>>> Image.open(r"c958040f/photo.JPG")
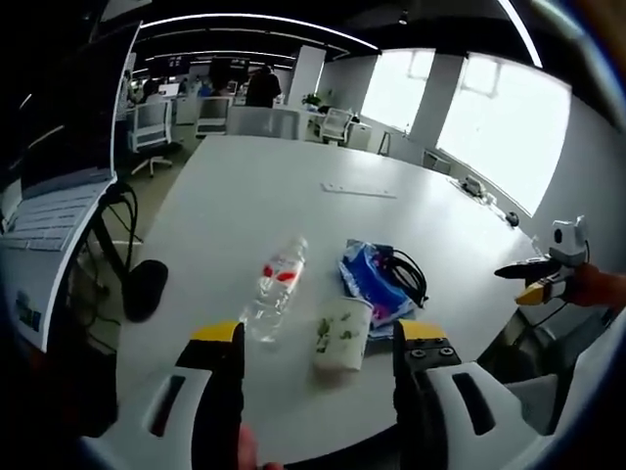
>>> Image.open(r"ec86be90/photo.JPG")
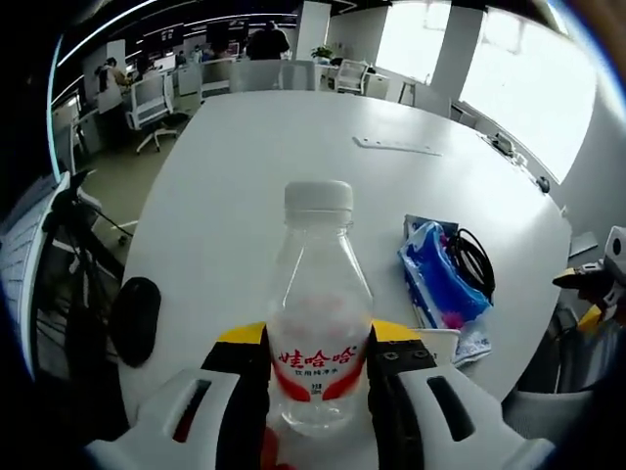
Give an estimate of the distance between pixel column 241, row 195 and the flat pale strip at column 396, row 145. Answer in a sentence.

From pixel column 241, row 195 to the flat pale strip at column 396, row 145 it is 42 centimetres.

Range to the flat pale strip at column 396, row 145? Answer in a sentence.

Relative to the camera, the flat pale strip at column 396, row 145 sits at a depth of 49 centimetres.

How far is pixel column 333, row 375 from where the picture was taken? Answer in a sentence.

Seen from the camera, pixel column 333, row 375 lies at a depth of 8 centimetres.

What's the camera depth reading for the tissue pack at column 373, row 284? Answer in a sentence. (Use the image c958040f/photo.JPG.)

The estimated depth of the tissue pack at column 373, row 284 from the camera is 30 centimetres.

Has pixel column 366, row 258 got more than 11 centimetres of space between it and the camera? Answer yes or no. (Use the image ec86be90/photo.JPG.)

Yes

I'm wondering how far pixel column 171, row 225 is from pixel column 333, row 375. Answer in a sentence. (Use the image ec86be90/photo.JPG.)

Going straight from pixel column 333, row 375 to pixel column 171, row 225 covers 27 centimetres.

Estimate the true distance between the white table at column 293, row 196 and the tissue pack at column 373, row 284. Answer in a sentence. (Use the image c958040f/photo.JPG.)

The tissue pack at column 373, row 284 lies at a distance from the white table at column 293, row 196 of about 32 centimetres.

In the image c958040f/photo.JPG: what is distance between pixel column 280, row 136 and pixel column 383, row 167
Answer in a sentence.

Pixel column 383, row 167 lies at a distance from pixel column 280, row 136 of about 60 centimetres.

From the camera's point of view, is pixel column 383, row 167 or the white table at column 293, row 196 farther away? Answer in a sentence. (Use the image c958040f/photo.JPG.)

Between the white table at column 293, row 196 and pixel column 383, row 167, the one lying at greater depth is pixel column 383, row 167.

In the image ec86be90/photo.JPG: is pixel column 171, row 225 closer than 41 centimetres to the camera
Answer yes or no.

Yes

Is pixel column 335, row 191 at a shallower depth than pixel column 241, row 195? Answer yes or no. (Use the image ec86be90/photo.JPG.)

Yes

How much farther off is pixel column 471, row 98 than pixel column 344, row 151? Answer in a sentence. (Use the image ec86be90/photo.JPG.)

From the camera, pixel column 471, row 98 is more distant than pixel column 344, row 151 by 132 centimetres.

